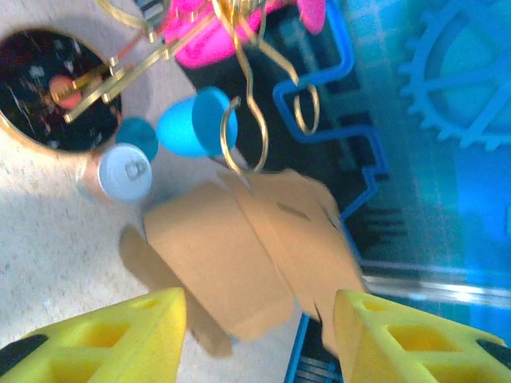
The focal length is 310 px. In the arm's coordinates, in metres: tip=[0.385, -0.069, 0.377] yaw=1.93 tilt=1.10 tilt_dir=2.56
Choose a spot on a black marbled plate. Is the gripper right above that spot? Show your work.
Black marbled plate: pixel (34, 55)
Going straight down, the gripper lands: left of the picture
Gap right in the picture ≈ 0.061 m
Gap up in the picture ≈ 0.210 m
Picture right, in the arm's axes = (cos(yaw), sin(yaw)) = (cos(1.93), sin(1.93)) = (-0.352, 0.936)
Picture up, in the arm's axes = (-sin(yaw), cos(yaw)) = (-0.936, -0.352)
Move = gap right × picture right + gap up × picture up = 0.061 × (-0.352, 0.936) + 0.210 × (-0.936, -0.352) = (-0.218, -0.017) m
Target = tip + move = (0.385, -0.069) + (-0.218, -0.017) = (0.167, -0.086) m
Distance to move = √((-0.218)² + (-0.017)²) = 0.219 m
Lined up (within 0.02 m)? 0.219 ≥ 0.02, so no
